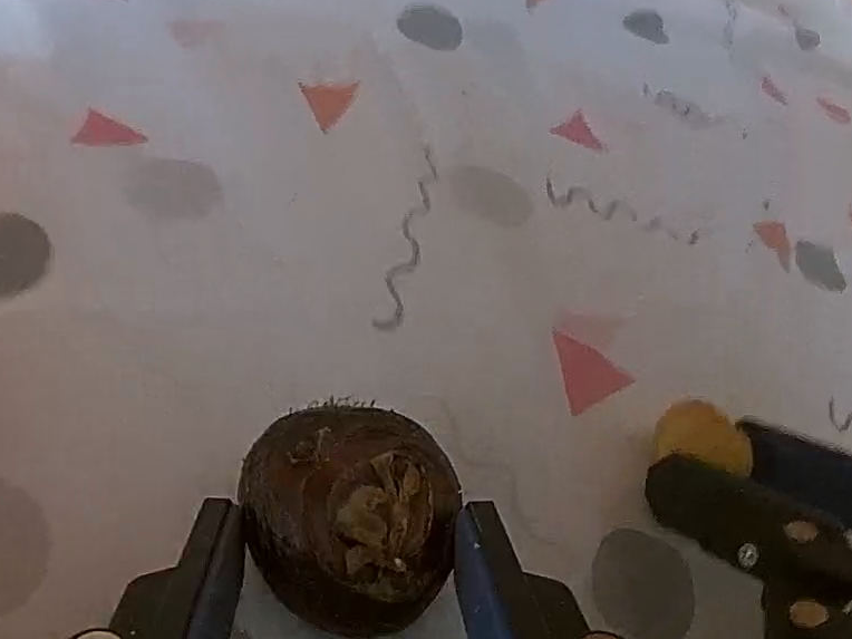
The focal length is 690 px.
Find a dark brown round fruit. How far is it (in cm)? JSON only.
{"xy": [348, 493], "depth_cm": 11.3}
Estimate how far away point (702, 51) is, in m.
0.33
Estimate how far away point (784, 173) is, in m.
0.28
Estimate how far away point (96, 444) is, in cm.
14.3
